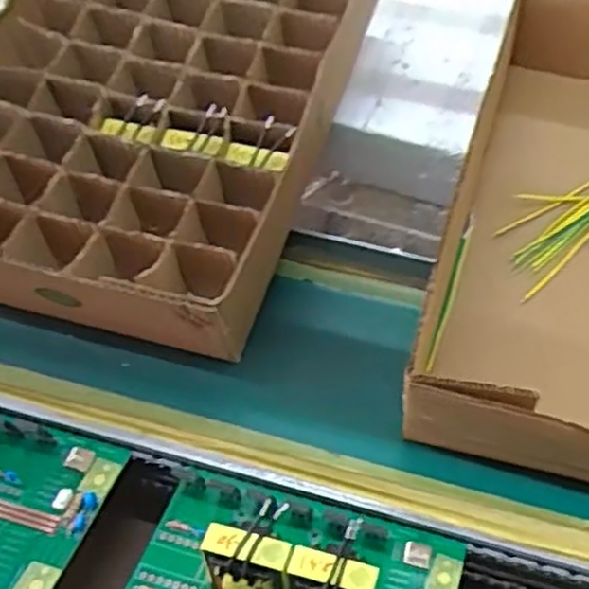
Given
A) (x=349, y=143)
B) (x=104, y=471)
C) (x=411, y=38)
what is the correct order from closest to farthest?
1. (x=104, y=471)
2. (x=349, y=143)
3. (x=411, y=38)

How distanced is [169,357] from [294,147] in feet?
0.554

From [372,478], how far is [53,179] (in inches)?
11.72

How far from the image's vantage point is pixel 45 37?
61.0 cm

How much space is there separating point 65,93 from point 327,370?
281 mm

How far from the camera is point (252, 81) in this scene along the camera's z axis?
1.831 ft

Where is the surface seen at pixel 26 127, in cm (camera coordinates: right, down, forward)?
(-18.9, -11.5, 56.0)

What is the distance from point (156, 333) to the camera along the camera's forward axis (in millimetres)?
517

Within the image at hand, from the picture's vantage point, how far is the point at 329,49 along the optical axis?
552 mm

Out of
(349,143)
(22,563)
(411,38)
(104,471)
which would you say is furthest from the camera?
(411,38)

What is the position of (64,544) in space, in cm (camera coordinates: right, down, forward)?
(-13.4, 14.6, 41.8)

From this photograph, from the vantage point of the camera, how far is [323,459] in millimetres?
439

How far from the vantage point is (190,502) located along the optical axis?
43.6cm

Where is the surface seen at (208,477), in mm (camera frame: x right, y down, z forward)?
(-53, 114, 445)

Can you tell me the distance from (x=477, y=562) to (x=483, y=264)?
0.215m

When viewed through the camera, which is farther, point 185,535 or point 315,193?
point 315,193

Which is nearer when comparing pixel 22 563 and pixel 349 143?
pixel 22 563

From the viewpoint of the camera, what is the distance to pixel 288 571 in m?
0.348

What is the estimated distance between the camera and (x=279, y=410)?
1.553 feet

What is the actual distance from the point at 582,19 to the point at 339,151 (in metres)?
0.219

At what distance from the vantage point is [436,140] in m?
0.604

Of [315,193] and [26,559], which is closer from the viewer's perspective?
[26,559]

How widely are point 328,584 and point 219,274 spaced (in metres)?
0.217
